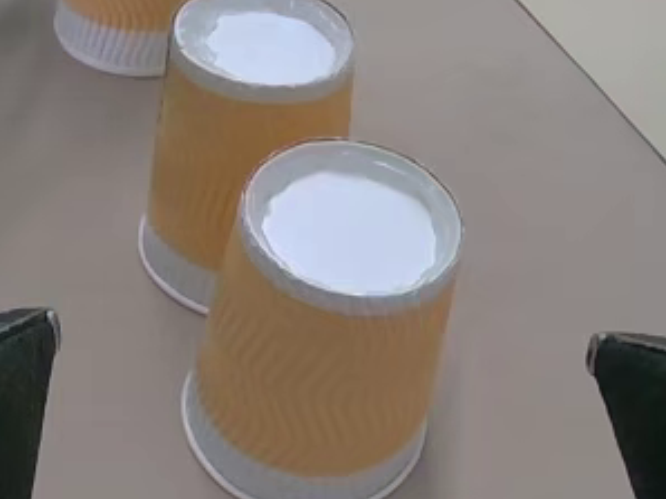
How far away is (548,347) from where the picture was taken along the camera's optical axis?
0.997 feet

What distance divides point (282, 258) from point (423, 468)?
9.5 centimetres

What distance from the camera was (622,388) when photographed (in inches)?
3.86

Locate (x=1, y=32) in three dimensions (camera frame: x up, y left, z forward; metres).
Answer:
(0.095, 0.145, 0.379)

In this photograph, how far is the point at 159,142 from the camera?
265 millimetres

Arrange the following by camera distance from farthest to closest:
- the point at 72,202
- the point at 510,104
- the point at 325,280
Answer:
the point at 510,104 > the point at 72,202 > the point at 325,280

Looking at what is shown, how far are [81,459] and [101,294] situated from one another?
0.206 feet

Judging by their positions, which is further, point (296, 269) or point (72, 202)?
point (72, 202)

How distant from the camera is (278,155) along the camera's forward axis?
0.225 metres

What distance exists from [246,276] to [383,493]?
8.7 centimetres

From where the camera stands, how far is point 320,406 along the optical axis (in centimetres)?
21.5

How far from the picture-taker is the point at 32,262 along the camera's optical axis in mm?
291

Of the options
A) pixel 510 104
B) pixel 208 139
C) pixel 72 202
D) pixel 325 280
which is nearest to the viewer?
pixel 325 280

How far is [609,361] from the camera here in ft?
0.332

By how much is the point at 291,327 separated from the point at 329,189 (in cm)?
4.0

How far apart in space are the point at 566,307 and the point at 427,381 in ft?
0.331

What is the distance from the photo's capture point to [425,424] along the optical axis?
0.852 ft

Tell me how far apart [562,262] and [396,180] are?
13.1cm

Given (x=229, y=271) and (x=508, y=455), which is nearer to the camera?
(x=229, y=271)

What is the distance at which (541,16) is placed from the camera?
0.465 meters

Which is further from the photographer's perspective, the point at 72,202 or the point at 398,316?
the point at 72,202

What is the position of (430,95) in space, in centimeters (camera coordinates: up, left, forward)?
(6.8, -4.2, 39.9)

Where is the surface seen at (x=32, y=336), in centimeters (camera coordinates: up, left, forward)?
(-0.9, 3.2, 9.1)
